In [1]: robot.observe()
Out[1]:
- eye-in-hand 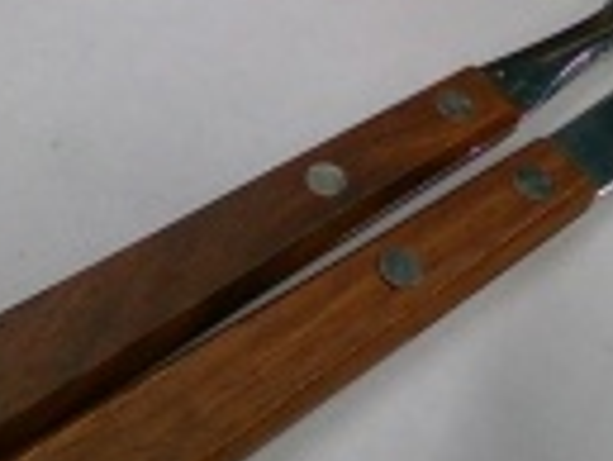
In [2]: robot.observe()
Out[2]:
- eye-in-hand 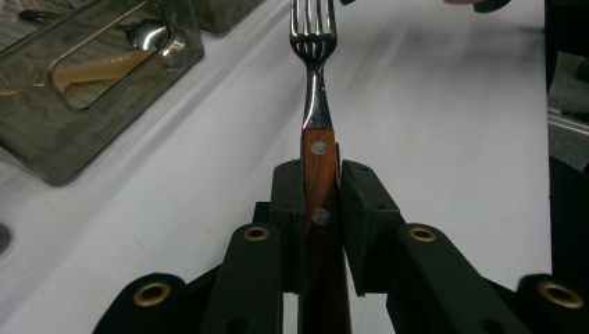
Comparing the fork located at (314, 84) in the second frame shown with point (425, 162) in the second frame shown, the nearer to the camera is the fork located at (314, 84) in the second frame shown.
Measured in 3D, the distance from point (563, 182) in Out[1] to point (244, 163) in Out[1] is 5 cm.
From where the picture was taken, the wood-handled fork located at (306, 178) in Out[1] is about 15 cm away.
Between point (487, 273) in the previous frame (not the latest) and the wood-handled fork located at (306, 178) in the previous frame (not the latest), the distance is 3 cm.
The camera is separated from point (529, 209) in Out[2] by 18 cm.
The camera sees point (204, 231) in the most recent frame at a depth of 17 cm.
